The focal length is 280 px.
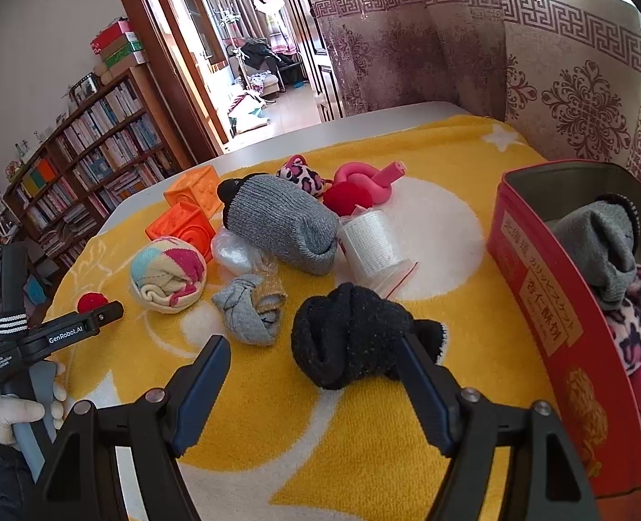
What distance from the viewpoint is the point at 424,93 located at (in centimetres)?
46.2

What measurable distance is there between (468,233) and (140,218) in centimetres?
47.0

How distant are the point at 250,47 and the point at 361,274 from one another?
4640 millimetres

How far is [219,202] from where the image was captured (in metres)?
0.338

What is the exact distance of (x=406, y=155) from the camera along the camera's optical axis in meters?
0.305

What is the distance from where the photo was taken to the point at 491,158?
10.40 inches

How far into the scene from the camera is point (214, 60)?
3.073 metres

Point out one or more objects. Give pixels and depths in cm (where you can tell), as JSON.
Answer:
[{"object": "yellow towel", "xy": [340, 446], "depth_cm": 12.0}, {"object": "red tin", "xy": [561, 319]}, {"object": "plastic bag", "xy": [370, 245], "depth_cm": 16.5}]

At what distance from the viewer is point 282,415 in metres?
0.140

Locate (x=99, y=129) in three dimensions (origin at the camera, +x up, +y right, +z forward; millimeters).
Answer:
(802, -1312, 1116)

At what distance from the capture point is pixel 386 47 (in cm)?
41.7

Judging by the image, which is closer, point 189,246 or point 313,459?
point 313,459

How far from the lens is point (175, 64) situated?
3.770 ft

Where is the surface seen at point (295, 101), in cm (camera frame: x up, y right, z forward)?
(210.2, -31.0, 321.5)

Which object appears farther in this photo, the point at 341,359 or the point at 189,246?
the point at 189,246

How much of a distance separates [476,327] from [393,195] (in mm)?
153

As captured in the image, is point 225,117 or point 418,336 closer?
point 418,336

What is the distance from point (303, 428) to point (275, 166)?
1.073 ft
